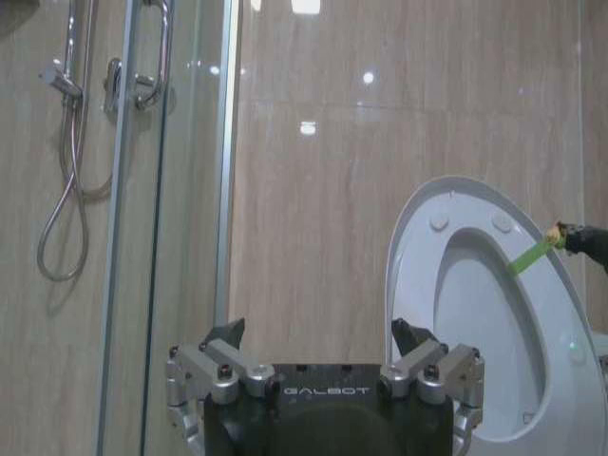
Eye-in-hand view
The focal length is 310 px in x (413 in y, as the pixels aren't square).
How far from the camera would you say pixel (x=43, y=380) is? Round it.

about 89 centimeters

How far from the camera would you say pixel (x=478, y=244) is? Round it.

about 66 centimeters

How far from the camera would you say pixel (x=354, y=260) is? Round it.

about 93 centimeters

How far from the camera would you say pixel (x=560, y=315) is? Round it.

about 57 centimeters

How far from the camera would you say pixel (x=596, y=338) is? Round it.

about 78 centimeters

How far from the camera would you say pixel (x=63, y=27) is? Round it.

about 98 centimeters

